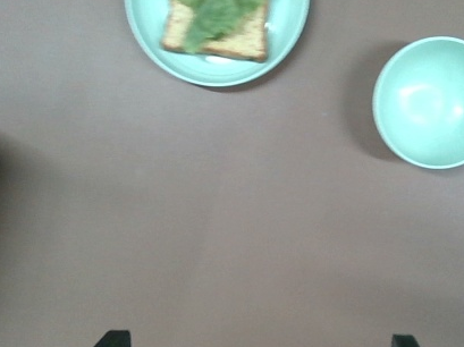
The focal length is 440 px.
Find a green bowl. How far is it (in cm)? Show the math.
Pixel: (440, 101)
Endpoints: (440, 36), (440, 168)
Span in pixels = 168 - 36 = 132 px
Real span ≈ 13.6 cm
Distance from the camera = focal length · real span / span in pixels = 440 · 13.6 / 132 = 45.3 cm
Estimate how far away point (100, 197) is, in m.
0.526
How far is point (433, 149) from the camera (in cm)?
48.8
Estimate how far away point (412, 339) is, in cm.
14.4
